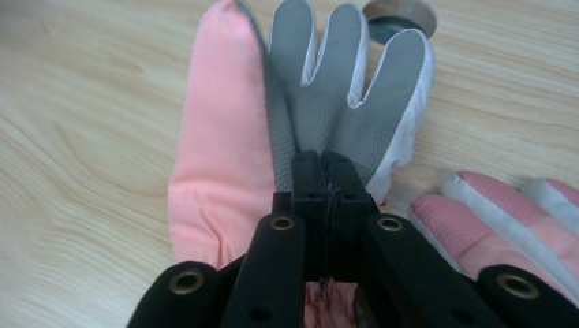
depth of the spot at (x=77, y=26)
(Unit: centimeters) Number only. 22.4
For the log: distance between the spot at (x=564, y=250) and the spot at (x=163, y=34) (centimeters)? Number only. 24.4
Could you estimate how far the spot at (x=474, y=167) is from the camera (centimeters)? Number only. 15.0
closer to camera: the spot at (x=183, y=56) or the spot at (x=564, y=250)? spot at (x=564, y=250)
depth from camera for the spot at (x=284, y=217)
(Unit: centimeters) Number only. 7.4
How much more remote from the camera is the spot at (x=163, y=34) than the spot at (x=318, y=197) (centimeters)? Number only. 13.2
